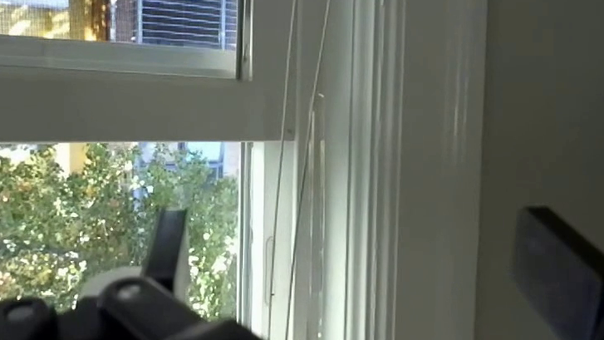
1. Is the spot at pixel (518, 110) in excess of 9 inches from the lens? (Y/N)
Y
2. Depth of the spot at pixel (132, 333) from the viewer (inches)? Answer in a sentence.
The camera is separated from the spot at pixel (132, 333) by 4.0 inches.
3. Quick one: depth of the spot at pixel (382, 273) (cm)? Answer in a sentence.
The camera is separated from the spot at pixel (382, 273) by 42.5 centimetres.
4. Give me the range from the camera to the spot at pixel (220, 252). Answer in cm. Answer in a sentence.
The distance from the camera to the spot at pixel (220, 252) is 47.7 centimetres.
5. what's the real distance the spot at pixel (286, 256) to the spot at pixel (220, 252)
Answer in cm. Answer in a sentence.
From the spot at pixel (286, 256) to the spot at pixel (220, 252) it is 6.1 centimetres.
